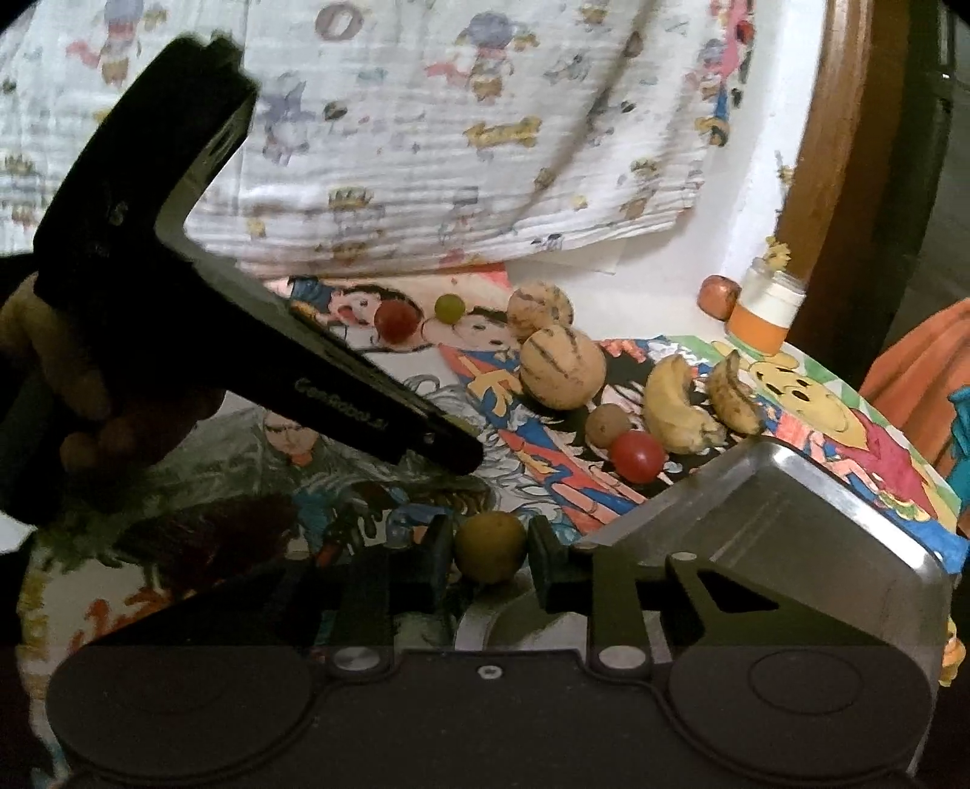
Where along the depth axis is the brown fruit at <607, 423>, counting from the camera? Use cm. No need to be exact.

26

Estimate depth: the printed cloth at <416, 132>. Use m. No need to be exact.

0.31

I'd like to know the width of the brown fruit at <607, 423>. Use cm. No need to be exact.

3

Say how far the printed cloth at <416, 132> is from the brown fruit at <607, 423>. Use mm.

267

